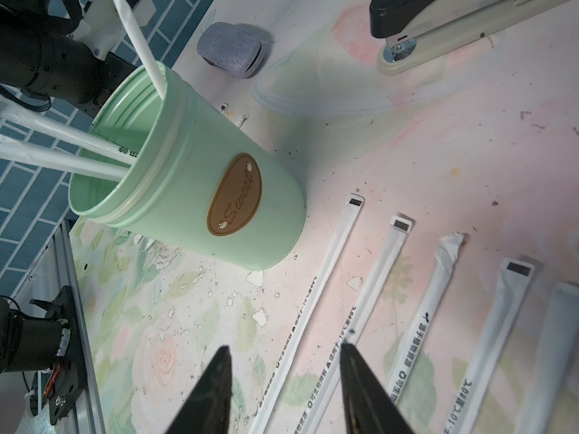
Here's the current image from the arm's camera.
Moving the grey pouch and the stapler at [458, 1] only sideways so that one eclipses the other as seen from the camera, which does the eclipsing, the grey pouch or the stapler?
the stapler
Moving a pointer leftward across the image, is the mint-green storage cup reached after the stapler?
yes
So that the arms' paths don't cross, which object should the right-hand arm in the image handle, the stapler or the mint-green storage cup?
the stapler
To get farther from the grey pouch, which way should the gripper slide sideways in the camera's view, right or left?
right
In image coordinates where y increases downward, which object has the smaller y value: the stapler or the mint-green storage cup?
the stapler
